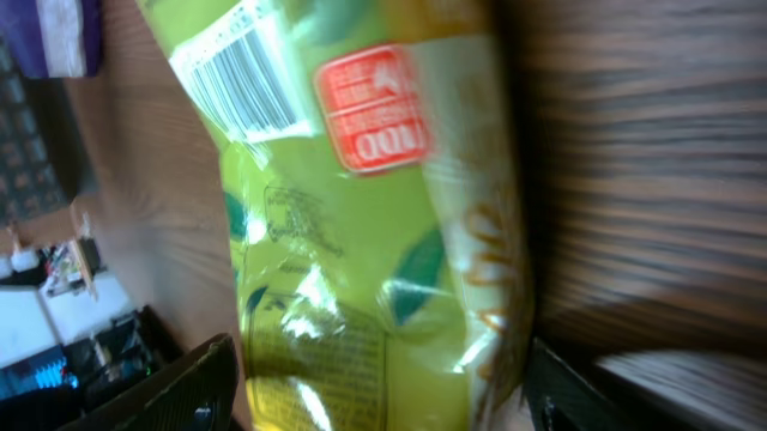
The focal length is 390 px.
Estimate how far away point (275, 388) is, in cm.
8.6
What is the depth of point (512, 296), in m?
0.07
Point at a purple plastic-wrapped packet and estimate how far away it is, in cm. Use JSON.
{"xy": [49, 28], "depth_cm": 26.9}
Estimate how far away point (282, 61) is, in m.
0.07
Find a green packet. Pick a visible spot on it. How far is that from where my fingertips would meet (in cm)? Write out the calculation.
Where the fingertips would meet: pixel (379, 356), depth ≈ 9.5 cm
Green packet: pixel (344, 91), depth ≈ 6.5 cm
Ahead = object depth − fingertip depth = 6.5 − 9.5 = -3.0 cm
Right of the fingertips ≈ -0.6 cm
Down from the fingertips ≈ -5.5 cm
Distance = √(ahead² + right² + down²) = √((-3.0)² + (-0.6)² + (-5.5)²) = 6.3 cm
